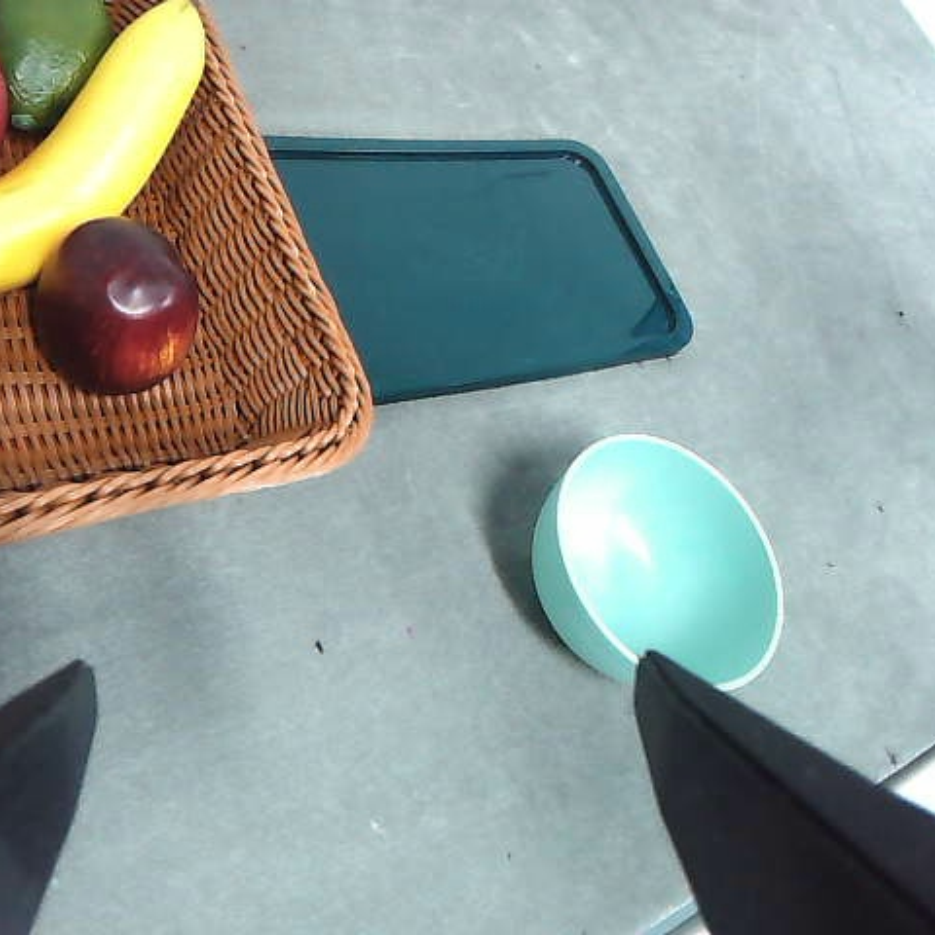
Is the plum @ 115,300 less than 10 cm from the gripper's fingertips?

No

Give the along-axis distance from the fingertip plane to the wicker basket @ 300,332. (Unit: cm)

~26 cm

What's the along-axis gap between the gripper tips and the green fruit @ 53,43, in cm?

~31 cm

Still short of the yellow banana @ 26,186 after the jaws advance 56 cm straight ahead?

No

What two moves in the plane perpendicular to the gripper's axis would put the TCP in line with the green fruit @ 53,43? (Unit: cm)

Left: 13 cm and up: 11 cm

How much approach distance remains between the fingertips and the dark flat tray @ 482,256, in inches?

~16 in

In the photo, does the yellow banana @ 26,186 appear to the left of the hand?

Yes

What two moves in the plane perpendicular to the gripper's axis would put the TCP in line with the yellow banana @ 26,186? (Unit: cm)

Left: 14 cm and up: 5 cm

